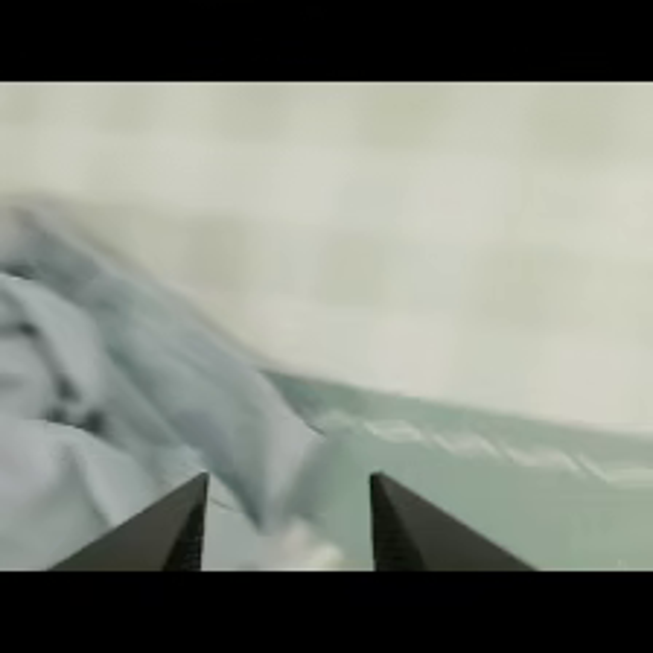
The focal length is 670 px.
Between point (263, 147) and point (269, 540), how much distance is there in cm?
22.4

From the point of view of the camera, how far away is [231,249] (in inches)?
15.51

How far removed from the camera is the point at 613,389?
308mm

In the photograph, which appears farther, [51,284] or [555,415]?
[51,284]

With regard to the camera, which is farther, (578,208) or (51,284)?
(51,284)

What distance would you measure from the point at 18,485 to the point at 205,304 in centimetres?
17.9

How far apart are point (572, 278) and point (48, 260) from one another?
12.85 inches

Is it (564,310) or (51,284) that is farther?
(51,284)

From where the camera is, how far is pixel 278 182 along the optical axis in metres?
0.378

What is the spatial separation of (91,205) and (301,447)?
210 mm

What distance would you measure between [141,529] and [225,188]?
28.1cm

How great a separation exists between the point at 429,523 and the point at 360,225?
231mm

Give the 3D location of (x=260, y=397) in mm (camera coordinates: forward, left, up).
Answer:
(389, 13, -21)

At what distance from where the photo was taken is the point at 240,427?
39.5 centimetres

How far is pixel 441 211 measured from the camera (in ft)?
1.114

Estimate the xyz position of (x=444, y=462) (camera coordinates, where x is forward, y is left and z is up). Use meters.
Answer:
(0.345, -0.083, -0.051)

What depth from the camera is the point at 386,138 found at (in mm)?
350

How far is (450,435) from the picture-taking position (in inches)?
13.53

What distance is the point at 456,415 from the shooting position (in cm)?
34.2

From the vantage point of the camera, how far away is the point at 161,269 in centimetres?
41.6

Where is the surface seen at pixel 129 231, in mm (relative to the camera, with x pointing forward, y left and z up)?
(423, 97, 83)
